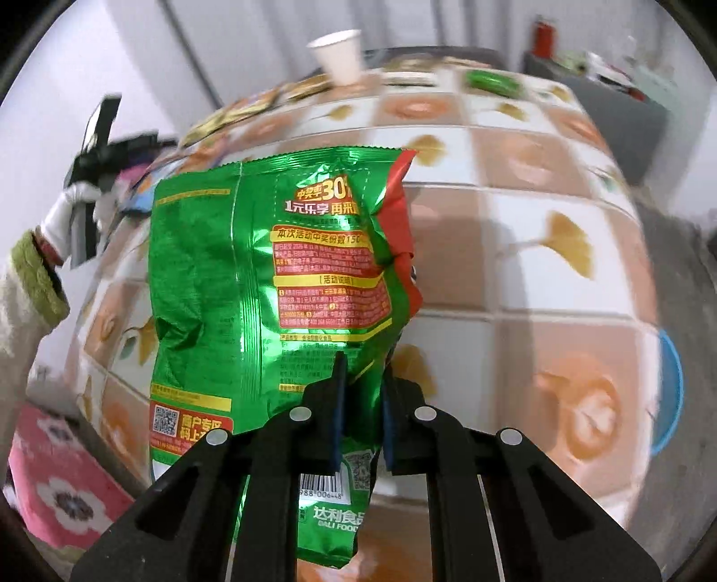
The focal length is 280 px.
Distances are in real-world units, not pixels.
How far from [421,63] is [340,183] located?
31.0 centimetres

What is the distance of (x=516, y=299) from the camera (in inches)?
5.07

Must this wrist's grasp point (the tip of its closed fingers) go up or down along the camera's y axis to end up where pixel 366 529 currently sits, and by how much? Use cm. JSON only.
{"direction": "down", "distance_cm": 6.8}

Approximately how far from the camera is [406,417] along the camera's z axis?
7.4 cm

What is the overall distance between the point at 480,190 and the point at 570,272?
84 mm

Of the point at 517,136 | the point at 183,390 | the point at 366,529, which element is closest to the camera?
the point at 366,529

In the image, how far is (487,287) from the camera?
136 mm

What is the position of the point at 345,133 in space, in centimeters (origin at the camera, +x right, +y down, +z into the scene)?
(-2.0, -16.3, 24.4)

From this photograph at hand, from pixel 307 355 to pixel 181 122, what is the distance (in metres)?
1.280

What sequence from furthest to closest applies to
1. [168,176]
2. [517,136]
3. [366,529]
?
[168,176]
[517,136]
[366,529]

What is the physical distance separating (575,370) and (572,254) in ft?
0.234

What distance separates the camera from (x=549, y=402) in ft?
0.330

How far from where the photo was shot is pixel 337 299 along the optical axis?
116mm

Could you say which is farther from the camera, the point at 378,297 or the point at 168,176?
the point at 168,176

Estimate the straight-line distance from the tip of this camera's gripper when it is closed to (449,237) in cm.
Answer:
9.1

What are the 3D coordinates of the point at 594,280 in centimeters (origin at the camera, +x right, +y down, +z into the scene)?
(13.5, -0.9, 12.1)

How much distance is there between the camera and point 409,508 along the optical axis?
0.093 m

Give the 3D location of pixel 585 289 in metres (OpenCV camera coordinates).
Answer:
(0.125, -0.004, 0.121)

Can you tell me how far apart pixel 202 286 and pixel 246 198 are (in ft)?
0.163

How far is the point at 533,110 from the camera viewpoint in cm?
22.0

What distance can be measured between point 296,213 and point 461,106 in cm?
24.7

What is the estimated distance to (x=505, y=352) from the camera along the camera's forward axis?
0.118 m

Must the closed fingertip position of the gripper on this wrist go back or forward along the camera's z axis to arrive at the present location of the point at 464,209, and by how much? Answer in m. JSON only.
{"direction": "forward", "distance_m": 0.036}

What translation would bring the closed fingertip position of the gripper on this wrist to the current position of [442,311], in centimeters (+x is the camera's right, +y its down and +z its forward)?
(3.8, -2.8, 0.6)

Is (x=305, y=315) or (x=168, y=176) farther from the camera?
(x=168, y=176)

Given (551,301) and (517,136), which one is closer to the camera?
(551,301)

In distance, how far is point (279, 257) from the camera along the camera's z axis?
119mm
